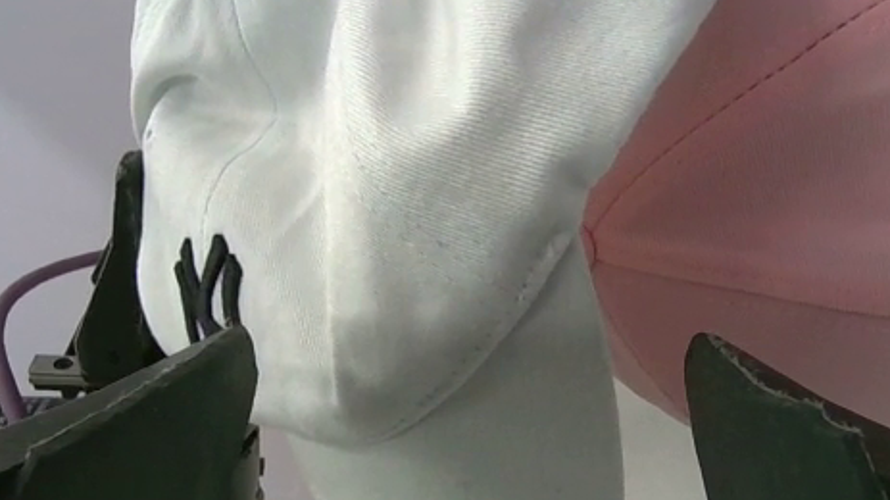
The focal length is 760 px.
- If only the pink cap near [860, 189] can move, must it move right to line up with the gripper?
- No
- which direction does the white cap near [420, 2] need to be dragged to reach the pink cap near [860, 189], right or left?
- Right
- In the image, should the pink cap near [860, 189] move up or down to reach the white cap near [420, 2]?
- Up
